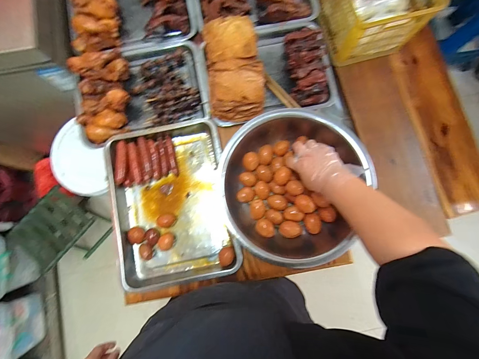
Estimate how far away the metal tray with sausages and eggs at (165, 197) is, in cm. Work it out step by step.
Edge pixels: (154, 128), (185, 283)
Physical size ≈ 40.7 cm
Apparent size = √((185 − 154)² + (283 − 128)²) = 158 px
Focal length ≈ 230 px
Distance from the camera = focal length × physical size ÷ apparent size = 230 × 40.7 ÷ 158 = 59.2 cm
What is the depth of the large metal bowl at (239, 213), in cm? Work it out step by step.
Edge pixels: (297, 108), (297, 269)
Physical size ≈ 39.2 cm
Apparent size = 269 − 108 = 161 px
Distance from the camera = focal length × physical size ÷ apparent size = 230 × 39.2 ÷ 161 = 56.0 cm
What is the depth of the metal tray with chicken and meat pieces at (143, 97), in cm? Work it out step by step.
Edge pixels: (77, 110), (207, 77)
Physical size ≈ 36.4 cm
Apparent size = √((207 − 77)² + (110 − 77)²) = 134 px
Distance from the camera = focal length × physical size ÷ apparent size = 230 × 36.4 ÷ 134 = 62.5 cm
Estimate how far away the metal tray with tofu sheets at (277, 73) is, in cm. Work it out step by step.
Edge pixels: (213, 120), (338, 96)
Physical size ≈ 34.1 cm
Apparent size = √((338 − 213)² + (120 − 96)²) = 127 px
Distance from the camera = focal length × physical size ÷ apparent size = 230 × 34.1 ÷ 127 = 61.8 cm
